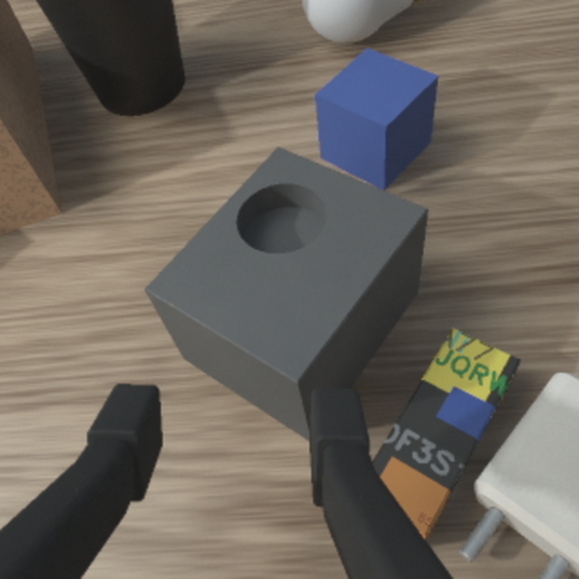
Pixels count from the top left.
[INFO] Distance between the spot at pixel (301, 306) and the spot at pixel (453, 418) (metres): 0.06 m
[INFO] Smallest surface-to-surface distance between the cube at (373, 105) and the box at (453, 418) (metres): 0.08 m
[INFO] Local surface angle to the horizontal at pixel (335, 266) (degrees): 0 degrees
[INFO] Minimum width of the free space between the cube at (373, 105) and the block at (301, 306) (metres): 0.04 m
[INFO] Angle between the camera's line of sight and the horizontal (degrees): 56 degrees
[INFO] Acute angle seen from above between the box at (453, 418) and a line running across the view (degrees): 56 degrees
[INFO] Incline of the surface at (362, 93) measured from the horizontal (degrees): 0 degrees
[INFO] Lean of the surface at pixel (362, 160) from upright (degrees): 0 degrees
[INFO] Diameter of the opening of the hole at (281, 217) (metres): 0.03 m
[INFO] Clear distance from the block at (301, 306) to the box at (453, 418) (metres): 0.02 m
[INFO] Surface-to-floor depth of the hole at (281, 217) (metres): 0.01 m
